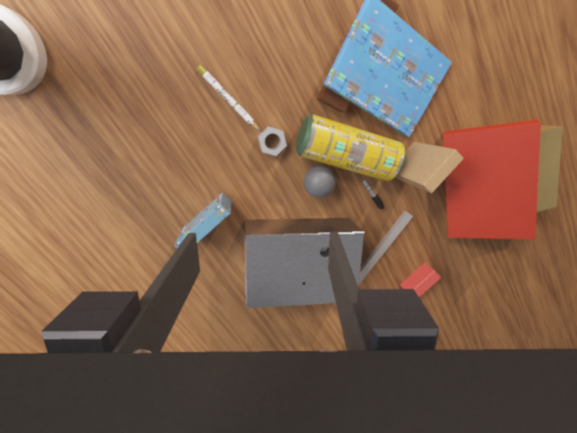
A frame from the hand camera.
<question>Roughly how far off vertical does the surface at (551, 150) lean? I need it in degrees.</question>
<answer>90</answer>
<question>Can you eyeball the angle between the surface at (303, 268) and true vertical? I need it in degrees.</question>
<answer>90</answer>
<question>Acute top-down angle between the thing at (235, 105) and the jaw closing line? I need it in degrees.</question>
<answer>47</answer>
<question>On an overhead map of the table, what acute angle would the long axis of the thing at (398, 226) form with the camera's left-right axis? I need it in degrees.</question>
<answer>55</answer>
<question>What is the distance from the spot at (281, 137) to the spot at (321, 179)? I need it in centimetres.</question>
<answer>7</answer>
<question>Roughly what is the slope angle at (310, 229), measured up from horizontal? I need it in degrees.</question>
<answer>89</answer>
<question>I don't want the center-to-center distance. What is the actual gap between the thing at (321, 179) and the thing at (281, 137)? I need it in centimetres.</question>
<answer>4</answer>
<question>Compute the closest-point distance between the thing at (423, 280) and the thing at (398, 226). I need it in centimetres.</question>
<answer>7</answer>
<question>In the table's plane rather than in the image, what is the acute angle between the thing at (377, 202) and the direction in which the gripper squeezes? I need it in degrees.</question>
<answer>54</answer>
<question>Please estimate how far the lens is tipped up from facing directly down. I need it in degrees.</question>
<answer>20</answer>
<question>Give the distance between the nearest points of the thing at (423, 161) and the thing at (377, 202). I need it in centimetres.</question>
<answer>3</answer>
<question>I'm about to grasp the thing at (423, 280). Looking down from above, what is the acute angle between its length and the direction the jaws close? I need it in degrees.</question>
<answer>44</answer>
